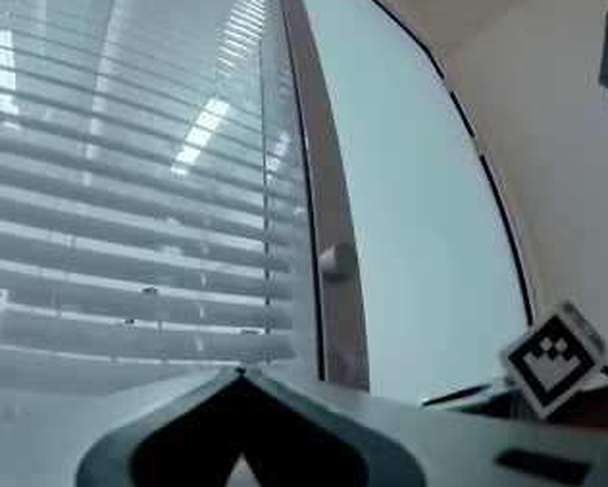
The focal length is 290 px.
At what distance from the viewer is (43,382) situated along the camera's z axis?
10.6cm

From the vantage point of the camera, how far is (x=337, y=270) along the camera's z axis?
22.4cm

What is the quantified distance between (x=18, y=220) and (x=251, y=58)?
27.6 cm

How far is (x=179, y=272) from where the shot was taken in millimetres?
165

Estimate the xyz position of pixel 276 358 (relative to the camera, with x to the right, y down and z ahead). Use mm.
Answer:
(-18, 80, 195)

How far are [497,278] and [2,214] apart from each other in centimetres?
91.1

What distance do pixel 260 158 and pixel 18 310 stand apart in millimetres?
207

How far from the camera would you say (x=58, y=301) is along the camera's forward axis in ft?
0.388

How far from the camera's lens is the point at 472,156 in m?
0.946

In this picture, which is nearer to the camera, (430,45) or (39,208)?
(39,208)

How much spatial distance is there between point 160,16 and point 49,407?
0.339 meters

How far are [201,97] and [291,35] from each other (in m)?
0.213

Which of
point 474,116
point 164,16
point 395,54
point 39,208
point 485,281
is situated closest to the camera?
point 39,208

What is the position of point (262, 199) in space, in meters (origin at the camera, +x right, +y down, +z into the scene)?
(-0.033, -0.035, 0.228)

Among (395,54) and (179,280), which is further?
(395,54)

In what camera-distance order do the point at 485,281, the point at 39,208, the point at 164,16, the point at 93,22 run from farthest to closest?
the point at 485,281, the point at 164,16, the point at 93,22, the point at 39,208

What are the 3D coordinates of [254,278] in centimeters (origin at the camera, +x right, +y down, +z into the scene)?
(-3.4, 2.5, 20.3)

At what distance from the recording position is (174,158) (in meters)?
0.187

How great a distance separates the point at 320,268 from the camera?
8.94 inches

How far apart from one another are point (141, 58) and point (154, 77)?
0.024 meters

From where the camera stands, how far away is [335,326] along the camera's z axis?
22.1cm

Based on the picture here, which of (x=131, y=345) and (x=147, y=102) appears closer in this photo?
(x=131, y=345)

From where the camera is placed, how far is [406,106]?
670 millimetres
